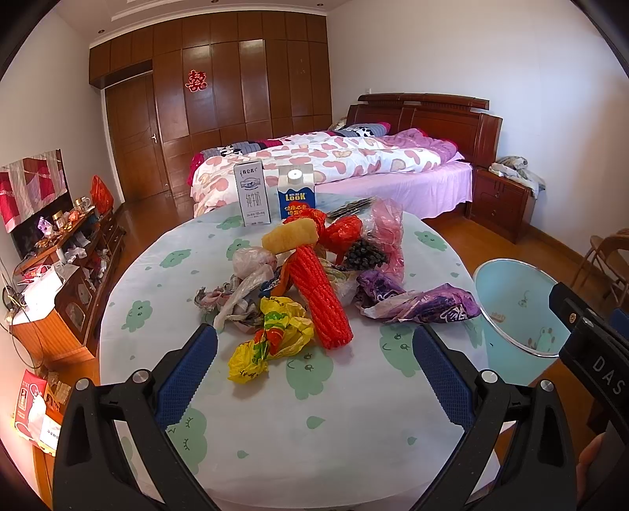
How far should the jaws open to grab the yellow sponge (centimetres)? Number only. 2.9
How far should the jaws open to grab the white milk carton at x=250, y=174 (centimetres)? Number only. 5.5
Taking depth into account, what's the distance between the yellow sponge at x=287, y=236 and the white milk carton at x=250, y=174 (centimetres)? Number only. 23.2
